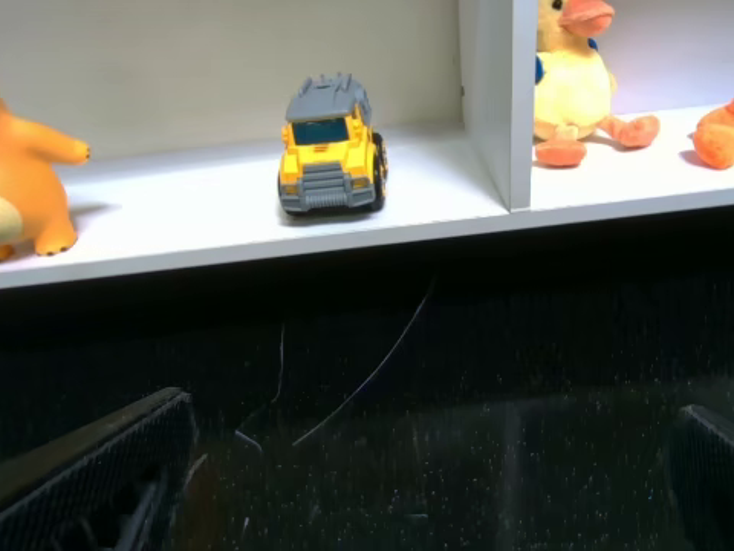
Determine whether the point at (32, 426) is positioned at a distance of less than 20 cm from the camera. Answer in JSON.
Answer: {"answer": false}
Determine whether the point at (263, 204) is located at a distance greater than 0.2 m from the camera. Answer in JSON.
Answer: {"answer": true}
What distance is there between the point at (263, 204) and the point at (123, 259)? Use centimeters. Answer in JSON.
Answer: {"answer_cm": 9.3}
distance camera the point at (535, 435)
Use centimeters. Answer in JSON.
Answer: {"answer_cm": 26.4}
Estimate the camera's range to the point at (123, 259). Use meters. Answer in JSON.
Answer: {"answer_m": 0.311}
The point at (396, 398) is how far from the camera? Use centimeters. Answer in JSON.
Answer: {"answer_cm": 30.4}
